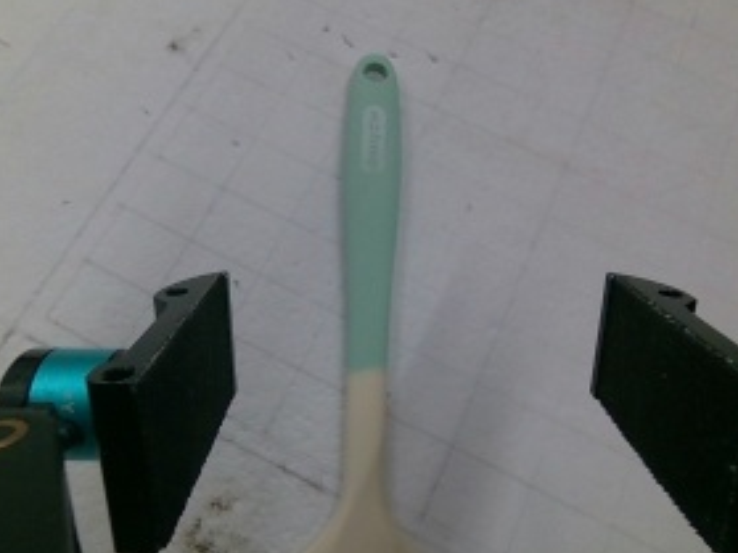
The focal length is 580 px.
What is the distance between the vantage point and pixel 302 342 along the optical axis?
165 mm

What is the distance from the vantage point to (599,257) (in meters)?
0.18

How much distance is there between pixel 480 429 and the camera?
16.1 centimetres

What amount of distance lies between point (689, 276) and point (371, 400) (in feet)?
0.35

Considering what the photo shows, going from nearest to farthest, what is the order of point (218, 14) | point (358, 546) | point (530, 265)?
point (358, 546) < point (530, 265) < point (218, 14)

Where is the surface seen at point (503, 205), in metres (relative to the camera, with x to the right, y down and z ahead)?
(0.043, -0.023, 0.184)

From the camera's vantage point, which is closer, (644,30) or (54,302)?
(54,302)

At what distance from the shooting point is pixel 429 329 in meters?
0.17

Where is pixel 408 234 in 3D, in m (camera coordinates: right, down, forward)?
(0.012, -0.013, 0.179)

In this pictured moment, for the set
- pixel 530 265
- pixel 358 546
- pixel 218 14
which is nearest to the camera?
pixel 358 546

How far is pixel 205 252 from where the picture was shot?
172 millimetres

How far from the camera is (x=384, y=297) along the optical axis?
17.1cm

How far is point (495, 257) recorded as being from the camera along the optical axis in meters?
0.18

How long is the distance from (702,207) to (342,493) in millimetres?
147

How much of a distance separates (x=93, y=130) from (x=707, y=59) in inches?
8.50

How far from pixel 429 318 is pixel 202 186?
81 millimetres

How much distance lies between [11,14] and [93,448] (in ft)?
0.61

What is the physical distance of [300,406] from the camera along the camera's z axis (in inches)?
6.27

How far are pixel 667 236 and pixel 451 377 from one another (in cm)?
8.6

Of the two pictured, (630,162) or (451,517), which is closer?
(451,517)

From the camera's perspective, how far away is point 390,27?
0.20 metres

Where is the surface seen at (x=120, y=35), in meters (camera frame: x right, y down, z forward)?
(-0.085, -0.082, 0.195)

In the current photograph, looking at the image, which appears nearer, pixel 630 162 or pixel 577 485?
pixel 577 485
